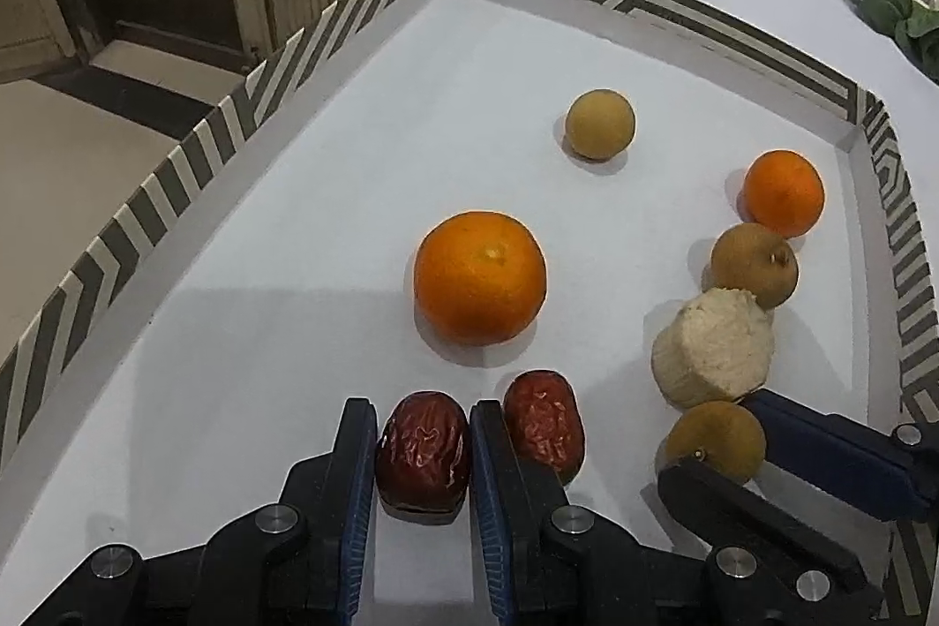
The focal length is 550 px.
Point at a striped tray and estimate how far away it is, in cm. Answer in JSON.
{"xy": [169, 192], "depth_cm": 13.3}
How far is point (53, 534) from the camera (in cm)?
10.9
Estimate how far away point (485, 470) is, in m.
0.10
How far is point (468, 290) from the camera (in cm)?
12.4
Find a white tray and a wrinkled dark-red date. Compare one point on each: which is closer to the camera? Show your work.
White tray: pixel (418, 105), depth ≈ 19.3 cm
Wrinkled dark-red date: pixel (424, 452), depth ≈ 11.1 cm
Compare the depths: 11.1 < 19.3
Closer to the camera: wrinkled dark-red date
